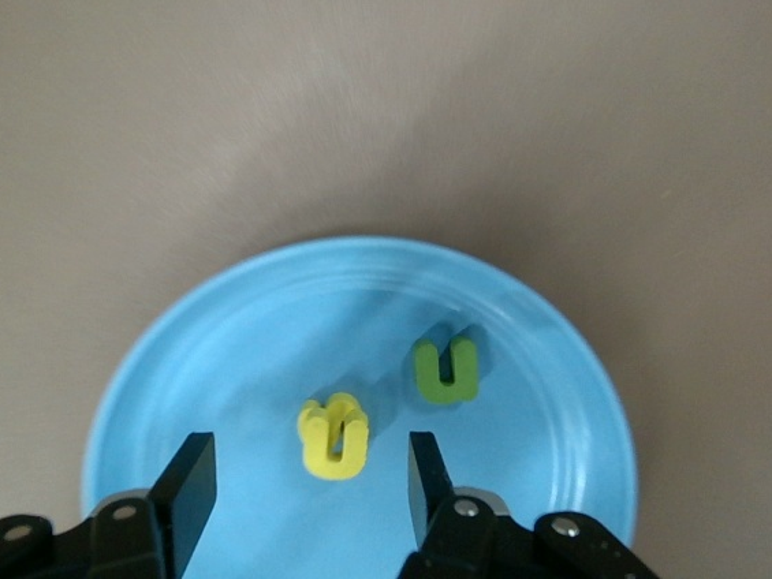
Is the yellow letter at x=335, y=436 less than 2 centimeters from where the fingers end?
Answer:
no
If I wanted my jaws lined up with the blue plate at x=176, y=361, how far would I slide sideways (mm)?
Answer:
50 left
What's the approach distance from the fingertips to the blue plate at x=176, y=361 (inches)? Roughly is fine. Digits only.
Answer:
1
